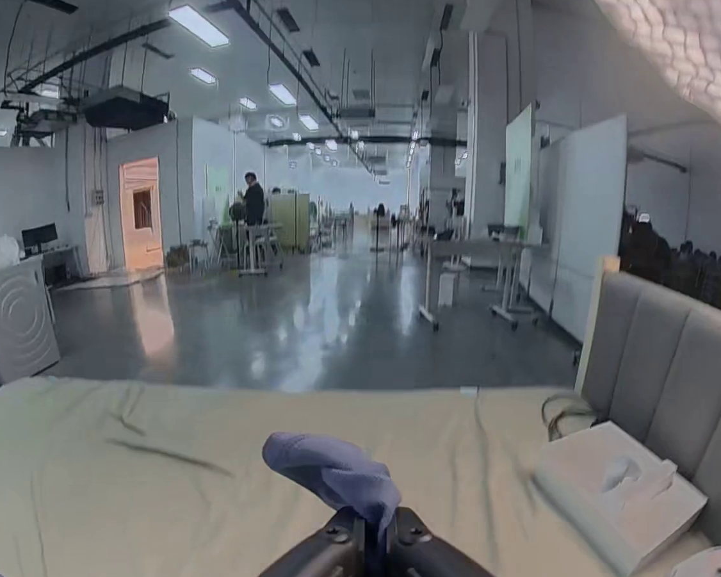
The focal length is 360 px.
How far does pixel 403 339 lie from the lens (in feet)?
9.07

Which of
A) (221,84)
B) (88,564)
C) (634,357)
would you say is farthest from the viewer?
(221,84)

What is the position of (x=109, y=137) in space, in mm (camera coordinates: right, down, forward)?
(-5259, -3465, 6280)

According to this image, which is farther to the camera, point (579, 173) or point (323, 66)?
point (323, 66)

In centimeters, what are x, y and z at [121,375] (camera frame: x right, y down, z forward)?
(-163.5, 51.9, 209.6)

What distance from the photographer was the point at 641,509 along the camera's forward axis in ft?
1.26

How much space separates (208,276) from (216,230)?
4.827 ft

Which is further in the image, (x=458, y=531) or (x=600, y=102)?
(x=600, y=102)

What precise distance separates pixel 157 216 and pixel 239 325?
16.169ft

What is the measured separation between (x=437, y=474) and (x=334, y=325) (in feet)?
8.33

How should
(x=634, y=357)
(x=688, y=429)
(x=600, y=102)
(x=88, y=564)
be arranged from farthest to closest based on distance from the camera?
(x=600, y=102) → (x=634, y=357) → (x=688, y=429) → (x=88, y=564)

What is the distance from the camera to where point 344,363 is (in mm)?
2306

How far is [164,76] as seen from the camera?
5.83 m

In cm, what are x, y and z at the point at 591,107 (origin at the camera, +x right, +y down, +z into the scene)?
(383.5, -330.3, 503.0)

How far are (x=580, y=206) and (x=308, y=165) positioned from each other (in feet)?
17.64

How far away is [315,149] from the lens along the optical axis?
6.89 meters

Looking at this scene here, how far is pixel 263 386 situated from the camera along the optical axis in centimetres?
198.0

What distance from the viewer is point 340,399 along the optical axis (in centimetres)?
89.0

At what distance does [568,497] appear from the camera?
466 millimetres

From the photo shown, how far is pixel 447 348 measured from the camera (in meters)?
2.57

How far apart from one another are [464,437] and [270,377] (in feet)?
5.25

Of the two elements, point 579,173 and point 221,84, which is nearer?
point 579,173

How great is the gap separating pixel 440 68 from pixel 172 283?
6088 millimetres
